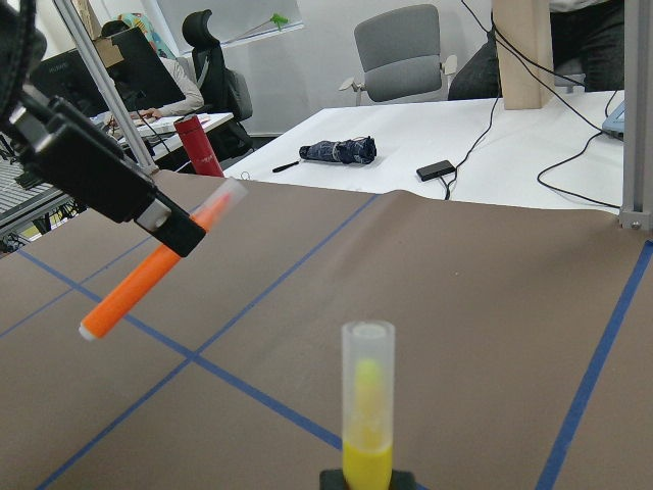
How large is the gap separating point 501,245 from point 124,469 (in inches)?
18.93

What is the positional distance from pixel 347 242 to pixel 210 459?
0.351m

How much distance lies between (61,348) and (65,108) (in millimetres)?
558

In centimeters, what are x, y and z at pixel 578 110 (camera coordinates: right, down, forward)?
(57.4, -30.3, 107.4)

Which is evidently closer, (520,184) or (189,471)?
(189,471)

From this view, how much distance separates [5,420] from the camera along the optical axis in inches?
23.09

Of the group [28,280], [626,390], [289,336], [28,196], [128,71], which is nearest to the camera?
[626,390]

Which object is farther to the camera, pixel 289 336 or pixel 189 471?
pixel 289 336

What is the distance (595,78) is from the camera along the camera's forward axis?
1.236 meters

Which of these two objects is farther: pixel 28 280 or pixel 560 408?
pixel 28 280

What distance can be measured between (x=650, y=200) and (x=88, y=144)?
525 millimetres

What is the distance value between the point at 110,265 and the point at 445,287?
0.639 m

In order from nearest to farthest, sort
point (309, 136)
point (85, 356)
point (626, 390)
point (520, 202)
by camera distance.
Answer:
1. point (626, 390)
2. point (85, 356)
3. point (520, 202)
4. point (309, 136)

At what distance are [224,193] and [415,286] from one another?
32.5cm

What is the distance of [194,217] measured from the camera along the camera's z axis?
29.1 centimetres

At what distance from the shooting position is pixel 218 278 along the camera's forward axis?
0.721 m

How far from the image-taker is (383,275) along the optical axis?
23.52 inches

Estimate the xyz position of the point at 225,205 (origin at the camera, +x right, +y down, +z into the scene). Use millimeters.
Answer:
(-63, -24, 295)

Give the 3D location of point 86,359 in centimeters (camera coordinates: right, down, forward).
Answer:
(-33.1, 16.0, 64.6)

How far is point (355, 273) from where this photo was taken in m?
0.620

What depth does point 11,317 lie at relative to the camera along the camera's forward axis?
826 mm

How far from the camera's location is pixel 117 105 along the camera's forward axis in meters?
1.218

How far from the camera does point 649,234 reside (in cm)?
50.5
